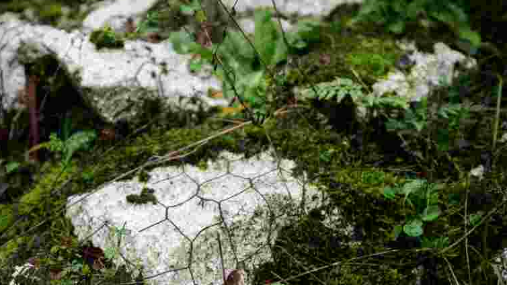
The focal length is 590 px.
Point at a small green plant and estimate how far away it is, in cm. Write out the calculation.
Location: (249, 58)
Endpoints: (175, 51), (317, 37)
Apparent size = √((317 - 175)² + (51 - 37)²) = 143 px
Real size ≈ 18.3 cm
Distance = focal length × real size / apparent size = 590 × 18.3 / 143 = 75.5 cm
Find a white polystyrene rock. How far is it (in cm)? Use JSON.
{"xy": [73, 56], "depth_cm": 78.0}
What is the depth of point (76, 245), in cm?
63.2
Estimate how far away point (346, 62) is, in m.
0.761
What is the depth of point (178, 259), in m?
0.600
